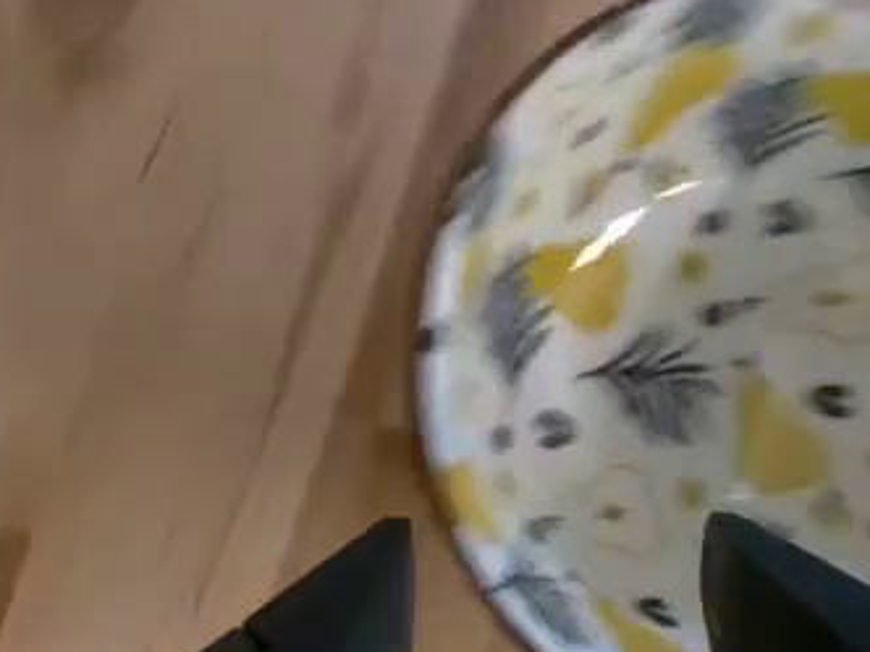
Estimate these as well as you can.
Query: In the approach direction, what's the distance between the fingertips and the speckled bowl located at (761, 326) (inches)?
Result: The approach-axis offset between the TCP and the speckled bowl located at (761, 326) is 3.5 inches.
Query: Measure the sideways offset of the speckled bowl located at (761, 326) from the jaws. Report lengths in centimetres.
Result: Laterally, the speckled bowl located at (761, 326) lies away from the gripper tips by 5.1 centimetres to the right.
